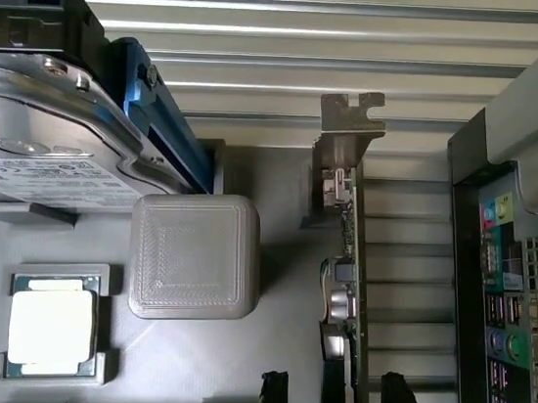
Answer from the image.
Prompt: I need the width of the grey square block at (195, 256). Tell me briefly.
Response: About 2.9cm, judging by the image.

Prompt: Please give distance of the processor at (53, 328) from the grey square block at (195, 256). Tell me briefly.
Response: Around 16.6cm.

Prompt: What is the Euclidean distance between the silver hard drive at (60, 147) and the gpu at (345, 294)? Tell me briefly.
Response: approx 11.1cm

